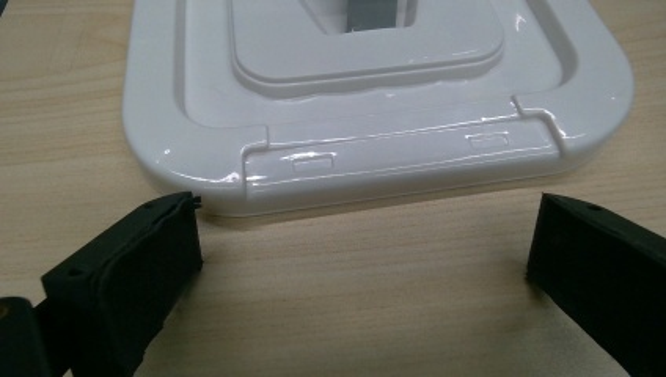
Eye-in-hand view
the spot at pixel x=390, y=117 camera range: 10.9 centimeters
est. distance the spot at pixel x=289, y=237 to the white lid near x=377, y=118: 4.6 centimeters
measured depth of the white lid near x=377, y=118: 10.8 centimeters
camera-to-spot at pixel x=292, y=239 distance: 10.4 centimeters
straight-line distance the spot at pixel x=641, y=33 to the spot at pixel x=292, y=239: 16.3 centimeters
